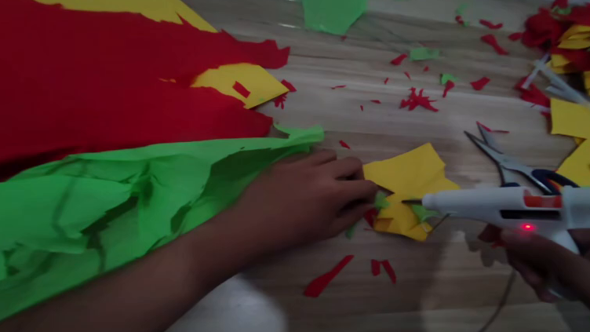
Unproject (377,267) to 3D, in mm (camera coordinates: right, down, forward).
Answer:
(75, 122, 200)

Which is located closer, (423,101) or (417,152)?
(417,152)

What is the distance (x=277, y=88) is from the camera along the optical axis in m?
0.272

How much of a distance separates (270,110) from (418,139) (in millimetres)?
162

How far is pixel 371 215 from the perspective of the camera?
0.220 meters

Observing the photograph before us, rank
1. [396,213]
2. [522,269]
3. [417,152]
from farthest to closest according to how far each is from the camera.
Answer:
[417,152] → [396,213] → [522,269]

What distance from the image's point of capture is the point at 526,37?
33.6 cm

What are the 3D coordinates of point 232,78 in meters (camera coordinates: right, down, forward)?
(-0.057, -0.109, 0.264)

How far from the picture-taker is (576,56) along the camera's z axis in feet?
0.984

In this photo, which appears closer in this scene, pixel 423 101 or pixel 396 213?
pixel 396 213

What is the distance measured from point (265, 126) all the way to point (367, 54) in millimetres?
172

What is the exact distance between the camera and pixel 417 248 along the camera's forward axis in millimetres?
210

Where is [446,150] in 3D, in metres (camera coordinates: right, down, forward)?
(0.169, -0.024, 0.259)

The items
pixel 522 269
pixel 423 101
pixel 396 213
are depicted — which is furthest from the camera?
pixel 423 101

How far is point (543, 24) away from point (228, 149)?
1.478ft

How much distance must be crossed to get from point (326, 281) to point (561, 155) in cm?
33.7

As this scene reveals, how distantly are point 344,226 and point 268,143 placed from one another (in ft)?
0.352

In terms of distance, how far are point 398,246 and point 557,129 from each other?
0.924 ft

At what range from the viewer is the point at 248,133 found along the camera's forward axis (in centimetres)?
24.6

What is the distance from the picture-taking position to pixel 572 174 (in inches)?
9.86

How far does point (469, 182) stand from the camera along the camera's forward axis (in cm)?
24.5

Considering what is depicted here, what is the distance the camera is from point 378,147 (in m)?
0.256

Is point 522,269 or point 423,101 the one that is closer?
point 522,269
